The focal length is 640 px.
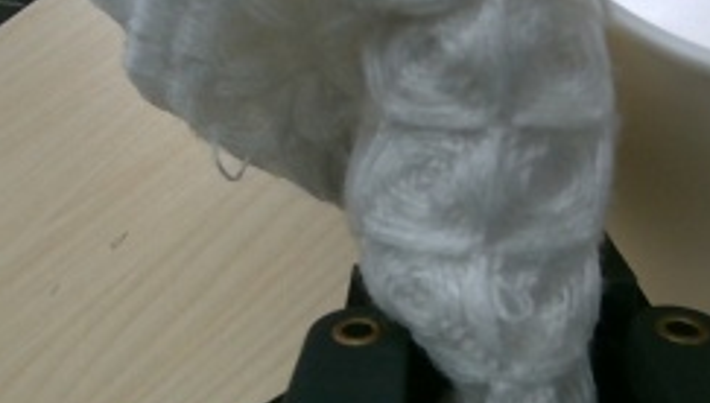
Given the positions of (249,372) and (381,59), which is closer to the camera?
(381,59)

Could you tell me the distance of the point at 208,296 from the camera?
25.2 centimetres

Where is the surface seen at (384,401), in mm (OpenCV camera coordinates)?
(3, 20, 64)

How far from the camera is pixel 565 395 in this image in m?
0.069

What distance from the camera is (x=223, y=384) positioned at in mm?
232

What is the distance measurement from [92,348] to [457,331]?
224 mm

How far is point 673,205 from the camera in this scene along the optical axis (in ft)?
0.644

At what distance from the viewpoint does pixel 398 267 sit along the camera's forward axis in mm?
74

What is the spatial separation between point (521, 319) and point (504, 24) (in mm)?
31

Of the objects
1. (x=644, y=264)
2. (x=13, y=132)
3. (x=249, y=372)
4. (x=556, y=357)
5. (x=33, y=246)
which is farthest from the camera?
(x=13, y=132)

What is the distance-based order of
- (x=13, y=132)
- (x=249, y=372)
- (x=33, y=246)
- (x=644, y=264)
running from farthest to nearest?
1. (x=13, y=132)
2. (x=33, y=246)
3. (x=249, y=372)
4. (x=644, y=264)

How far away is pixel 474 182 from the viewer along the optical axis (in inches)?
2.65

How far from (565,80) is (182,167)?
9.68 inches

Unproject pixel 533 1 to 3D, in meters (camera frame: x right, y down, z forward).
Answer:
(0.017, -0.020, 0.060)

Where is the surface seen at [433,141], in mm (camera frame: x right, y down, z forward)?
(9, -6, 68)

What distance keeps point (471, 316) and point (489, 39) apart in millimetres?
30

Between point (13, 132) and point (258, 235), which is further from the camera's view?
point (13, 132)

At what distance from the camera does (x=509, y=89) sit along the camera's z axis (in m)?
0.063

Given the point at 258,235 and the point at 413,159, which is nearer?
the point at 413,159

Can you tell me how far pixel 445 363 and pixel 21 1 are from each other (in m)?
1.900

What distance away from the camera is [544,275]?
6.8 centimetres

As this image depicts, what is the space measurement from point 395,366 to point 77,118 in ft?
1.004

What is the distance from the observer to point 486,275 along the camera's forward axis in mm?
68
